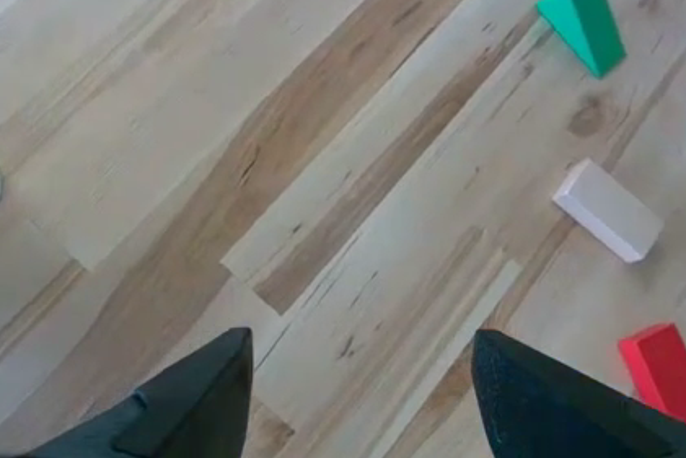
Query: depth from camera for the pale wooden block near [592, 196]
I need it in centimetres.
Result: 30.7 centimetres
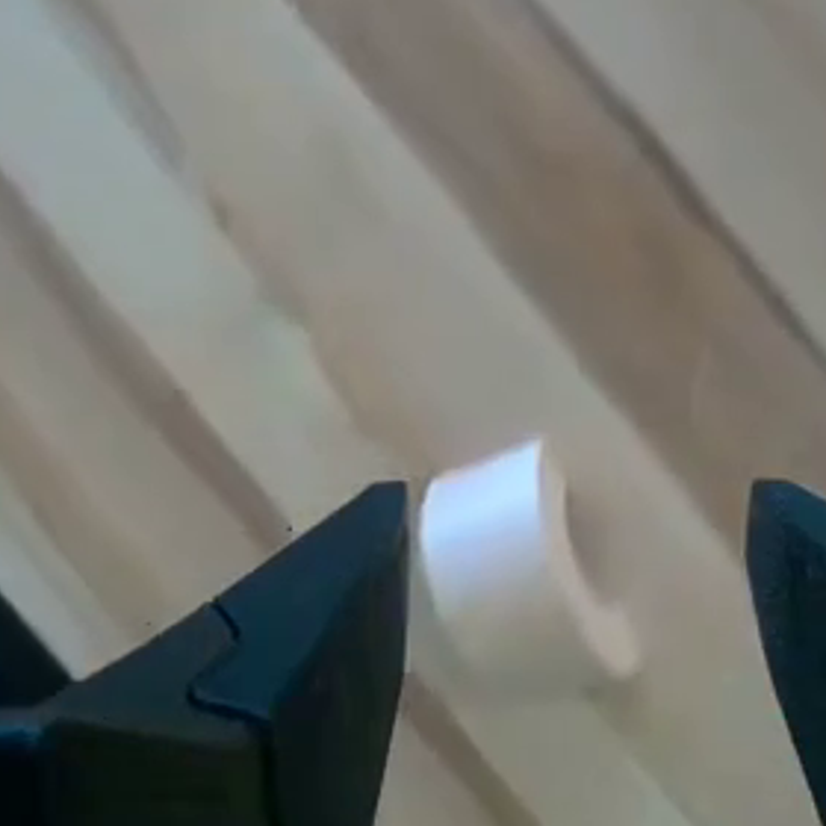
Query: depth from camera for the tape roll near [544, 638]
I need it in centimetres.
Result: 21.3 centimetres
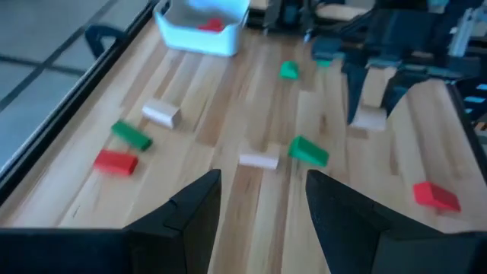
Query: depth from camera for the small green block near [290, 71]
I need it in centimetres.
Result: 52.7 centimetres
